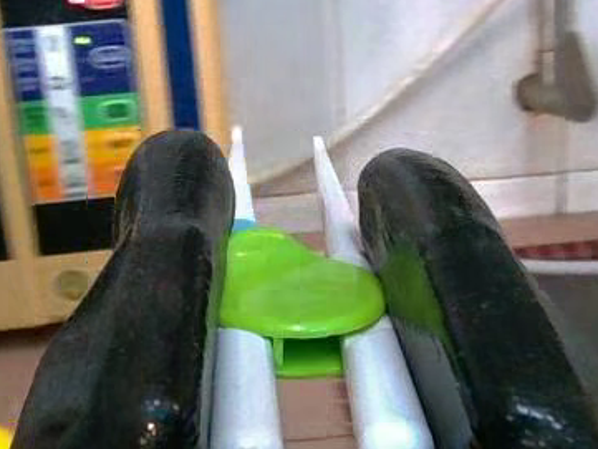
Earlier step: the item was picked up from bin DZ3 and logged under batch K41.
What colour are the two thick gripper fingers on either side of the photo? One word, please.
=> Black
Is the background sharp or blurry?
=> Somewhat blurry
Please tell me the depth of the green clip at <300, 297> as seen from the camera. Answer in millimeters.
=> 89mm
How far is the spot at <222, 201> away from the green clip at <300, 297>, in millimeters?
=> 17mm
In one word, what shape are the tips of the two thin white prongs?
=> Pointed
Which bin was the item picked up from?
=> Bin DZ3
